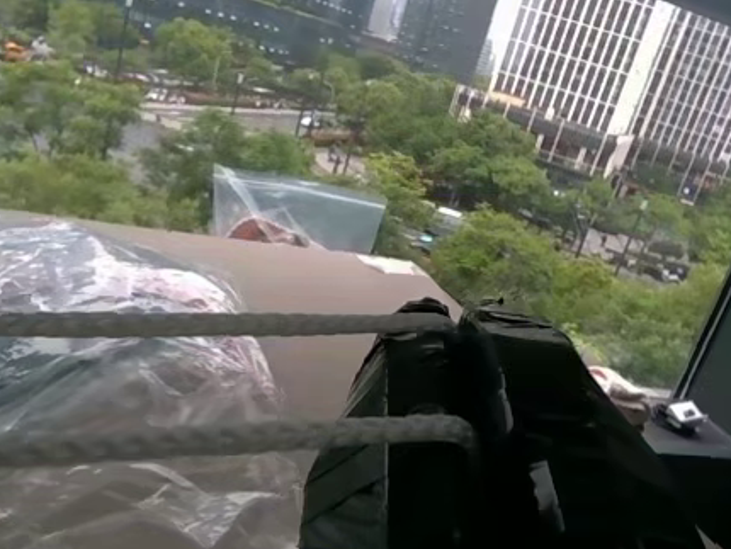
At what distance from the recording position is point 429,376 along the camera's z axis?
73 millimetres

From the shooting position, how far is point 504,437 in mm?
64

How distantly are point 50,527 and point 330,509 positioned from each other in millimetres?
181

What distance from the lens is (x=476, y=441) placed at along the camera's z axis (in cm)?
6.7

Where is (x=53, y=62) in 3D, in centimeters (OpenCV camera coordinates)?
(-40.2, -27.4, 86.6)

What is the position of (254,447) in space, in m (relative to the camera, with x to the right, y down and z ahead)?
(-0.011, 0.017, 0.066)

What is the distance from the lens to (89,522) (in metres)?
0.21

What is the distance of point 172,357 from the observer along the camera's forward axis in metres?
0.28

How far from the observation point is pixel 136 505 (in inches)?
8.70

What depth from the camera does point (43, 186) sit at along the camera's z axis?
35.68 inches

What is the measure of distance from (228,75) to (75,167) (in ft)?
0.79

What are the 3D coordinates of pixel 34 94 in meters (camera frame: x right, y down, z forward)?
(-0.429, -0.234, 0.872)

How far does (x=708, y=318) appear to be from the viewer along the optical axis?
1.36m

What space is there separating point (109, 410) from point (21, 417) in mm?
29

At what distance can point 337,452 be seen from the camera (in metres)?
0.07
